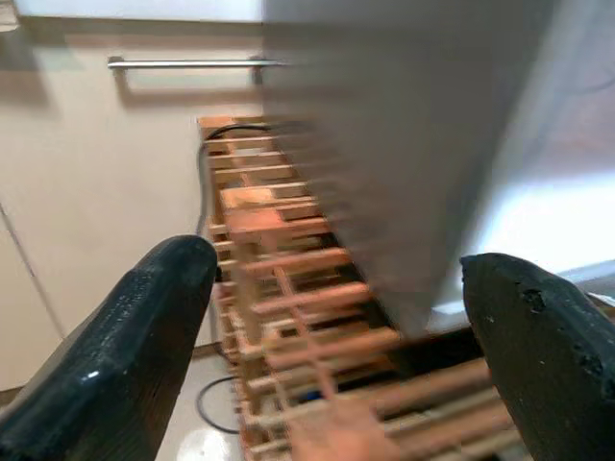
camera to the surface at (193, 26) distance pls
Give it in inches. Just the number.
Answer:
19.3
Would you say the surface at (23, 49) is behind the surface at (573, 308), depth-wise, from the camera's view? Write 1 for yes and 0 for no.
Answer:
1
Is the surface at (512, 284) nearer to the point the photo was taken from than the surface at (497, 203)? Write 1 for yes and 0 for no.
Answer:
1
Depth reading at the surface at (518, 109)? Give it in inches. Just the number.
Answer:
6.2
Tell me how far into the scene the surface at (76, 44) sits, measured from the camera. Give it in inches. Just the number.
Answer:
18.4
